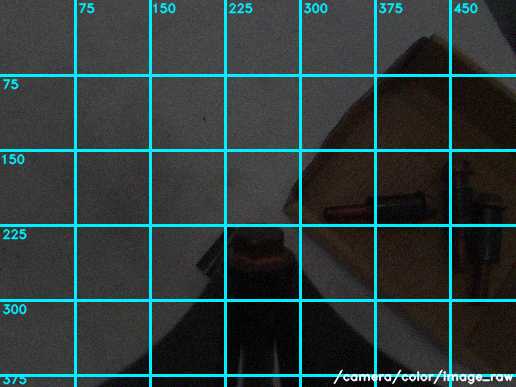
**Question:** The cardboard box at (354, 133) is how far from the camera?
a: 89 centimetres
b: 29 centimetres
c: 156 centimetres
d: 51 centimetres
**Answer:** b

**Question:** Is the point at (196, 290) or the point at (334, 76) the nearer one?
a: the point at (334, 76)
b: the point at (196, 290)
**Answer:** b

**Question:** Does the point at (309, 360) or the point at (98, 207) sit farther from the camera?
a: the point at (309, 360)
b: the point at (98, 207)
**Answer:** b

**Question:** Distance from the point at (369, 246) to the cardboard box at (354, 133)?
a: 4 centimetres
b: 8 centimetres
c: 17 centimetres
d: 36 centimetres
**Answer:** b

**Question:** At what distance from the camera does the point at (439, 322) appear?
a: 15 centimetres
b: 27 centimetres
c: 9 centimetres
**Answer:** b

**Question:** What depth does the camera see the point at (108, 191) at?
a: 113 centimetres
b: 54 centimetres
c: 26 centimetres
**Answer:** c

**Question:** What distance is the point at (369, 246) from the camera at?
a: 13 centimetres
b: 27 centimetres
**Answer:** b

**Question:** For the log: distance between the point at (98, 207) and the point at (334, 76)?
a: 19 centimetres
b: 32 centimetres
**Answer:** a

